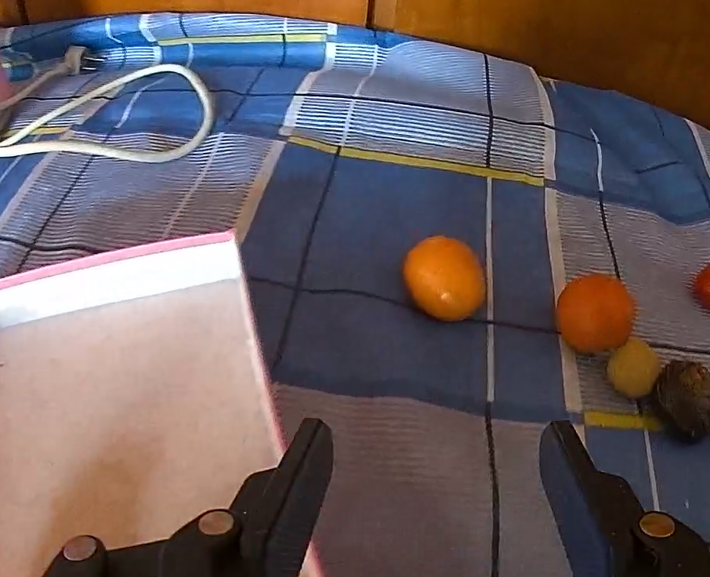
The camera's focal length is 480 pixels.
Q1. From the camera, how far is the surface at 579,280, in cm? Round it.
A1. 21

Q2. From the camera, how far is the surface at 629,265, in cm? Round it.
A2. 25

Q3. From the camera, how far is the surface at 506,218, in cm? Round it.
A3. 27

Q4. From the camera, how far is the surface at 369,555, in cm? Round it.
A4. 15

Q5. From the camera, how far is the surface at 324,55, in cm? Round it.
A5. 38

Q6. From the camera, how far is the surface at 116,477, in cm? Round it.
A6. 16

